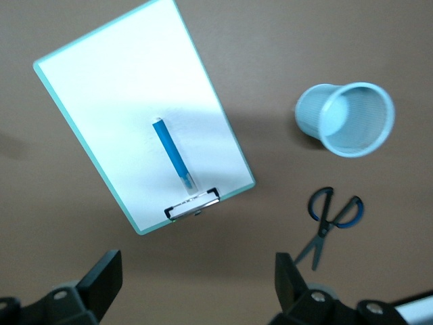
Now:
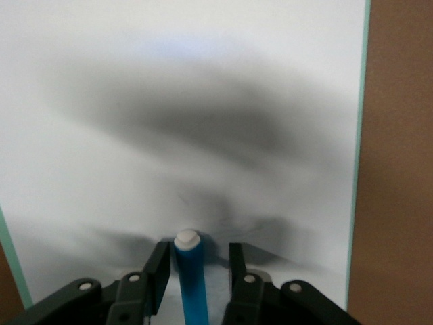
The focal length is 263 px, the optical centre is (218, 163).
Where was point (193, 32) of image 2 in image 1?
[129, 45]
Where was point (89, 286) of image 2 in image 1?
on the gripper
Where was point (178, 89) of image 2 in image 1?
[132, 66]
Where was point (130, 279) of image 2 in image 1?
on the gripper
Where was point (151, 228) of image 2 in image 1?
[142, 124]
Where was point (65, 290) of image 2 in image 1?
on the gripper
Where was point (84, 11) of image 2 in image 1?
[92, 52]
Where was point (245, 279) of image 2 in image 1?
on the gripper
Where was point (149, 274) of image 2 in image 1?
on the gripper
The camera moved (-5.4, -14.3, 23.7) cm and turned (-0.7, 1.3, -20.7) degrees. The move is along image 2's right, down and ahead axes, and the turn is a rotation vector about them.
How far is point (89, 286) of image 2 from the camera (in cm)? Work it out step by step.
In image 1: it moves with the camera, so can't triangulate
Depth by eye ≈ 10.9 cm
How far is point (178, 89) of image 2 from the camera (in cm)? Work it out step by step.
In image 1: (132, 66)
Lens distortion: small
Corrected for the turn = (132, 66) rotated by (0.7, -1.3, 20.7) degrees = (166, 36)
Parallax in y = 36 − 89 = -53 px
Pixels from centre = 36 − 163 = -127 px
Depth = (focal length × move down − pixels from centre × move ahead) ÷ parallax = (263 × (-14.3) − (-127) × 23.7) ÷ (-53) = (-3760.9 − (-3009.9)) ÷ (-53) = -751 ÷ (-53) = 14.2 cm
